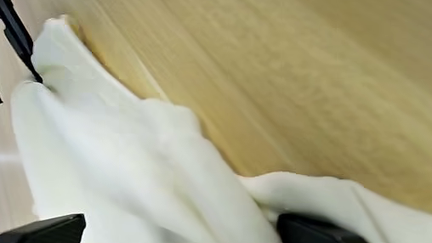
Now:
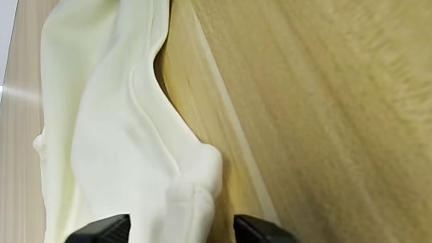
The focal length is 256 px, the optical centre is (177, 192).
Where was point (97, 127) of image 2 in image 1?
[77, 165]
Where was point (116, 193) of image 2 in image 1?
[109, 217]
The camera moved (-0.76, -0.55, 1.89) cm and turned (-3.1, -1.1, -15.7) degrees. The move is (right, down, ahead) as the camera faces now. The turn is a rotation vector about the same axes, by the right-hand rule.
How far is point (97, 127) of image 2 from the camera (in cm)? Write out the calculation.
Match in image 1: (77, 165)
Lens distortion: small
Without the rotation = (77, 165) rotated by (3.1, 1.1, 15.7) degrees = (95, 126)
Disparity in x = 95 - 97 = -2 px, too small to triangulate
Estimated depth ≈ 17.4 cm
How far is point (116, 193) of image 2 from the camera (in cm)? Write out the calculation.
Match in image 1: (109, 217)
Lens distortion: small
Without the rotation = (109, 217) rotated by (3.1, 1.1, 15.7) degrees = (112, 185)
Disparity in y = 185 - 193 = -8 px, too small to triangulate
Estimated depth ≈ 15.7 cm
